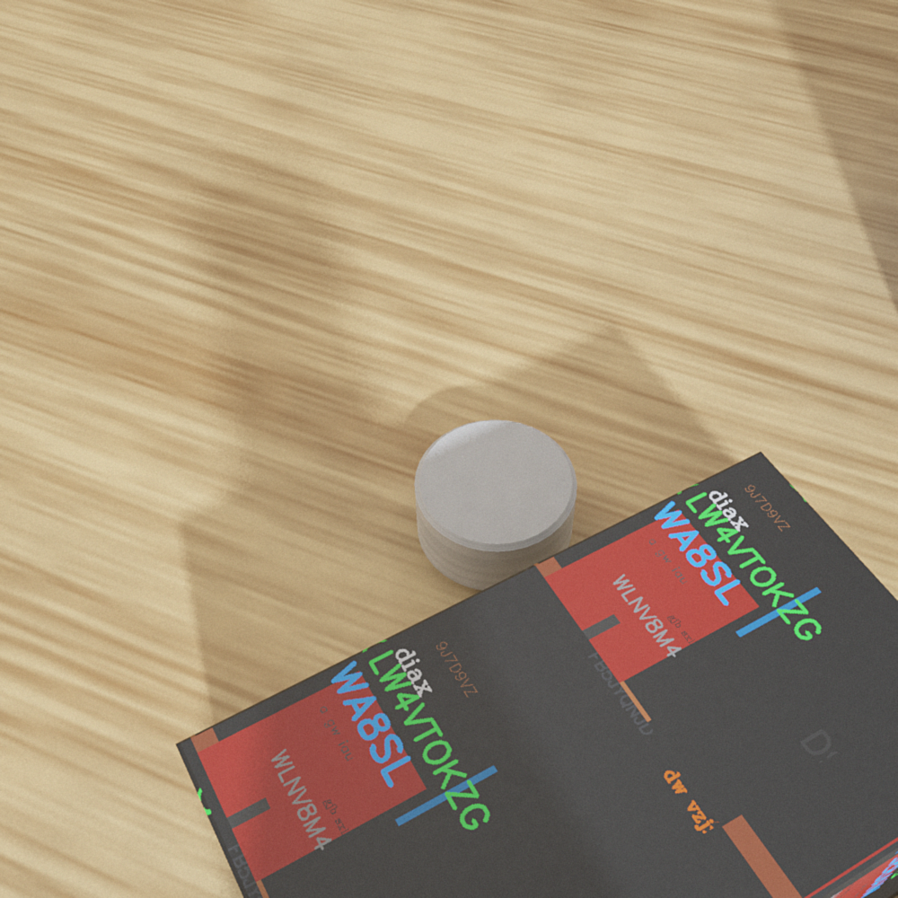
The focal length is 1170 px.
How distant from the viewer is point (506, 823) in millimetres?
187

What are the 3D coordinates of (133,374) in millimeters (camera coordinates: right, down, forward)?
(-90, -21, 335)

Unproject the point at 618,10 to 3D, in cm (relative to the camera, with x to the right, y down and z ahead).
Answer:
(6.4, -16.6, 44.3)

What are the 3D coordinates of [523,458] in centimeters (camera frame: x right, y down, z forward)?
(1.9, 0.2, 28.9)

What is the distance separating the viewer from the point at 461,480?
0.28 m

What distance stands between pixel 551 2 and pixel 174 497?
25.5cm

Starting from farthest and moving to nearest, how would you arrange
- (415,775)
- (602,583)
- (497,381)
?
(497,381)
(602,583)
(415,775)

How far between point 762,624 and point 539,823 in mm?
55

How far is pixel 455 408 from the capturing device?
12.84 inches

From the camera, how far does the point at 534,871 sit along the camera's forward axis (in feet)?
0.60

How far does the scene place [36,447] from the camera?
0.32 meters

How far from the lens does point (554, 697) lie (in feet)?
0.66

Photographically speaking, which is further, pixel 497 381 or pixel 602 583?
pixel 497 381

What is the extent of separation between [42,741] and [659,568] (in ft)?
0.49

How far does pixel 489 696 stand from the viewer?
200 millimetres

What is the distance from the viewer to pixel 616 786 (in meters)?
0.19

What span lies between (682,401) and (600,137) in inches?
4.61

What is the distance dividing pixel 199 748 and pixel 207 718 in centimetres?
7.8

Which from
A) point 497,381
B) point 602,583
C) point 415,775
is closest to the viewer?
point 415,775

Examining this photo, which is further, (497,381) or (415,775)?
(497,381)

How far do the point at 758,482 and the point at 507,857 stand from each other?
8.8 cm

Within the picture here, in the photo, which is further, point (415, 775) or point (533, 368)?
point (533, 368)

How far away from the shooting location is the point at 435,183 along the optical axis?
1.260 feet
